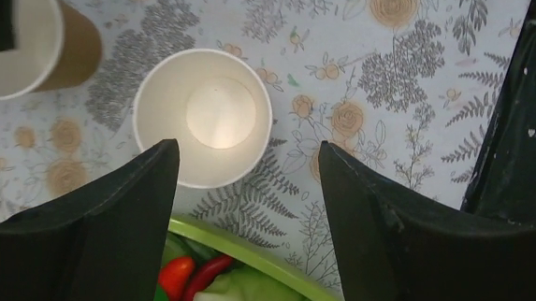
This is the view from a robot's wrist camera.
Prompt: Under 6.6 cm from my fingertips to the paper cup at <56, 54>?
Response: No.

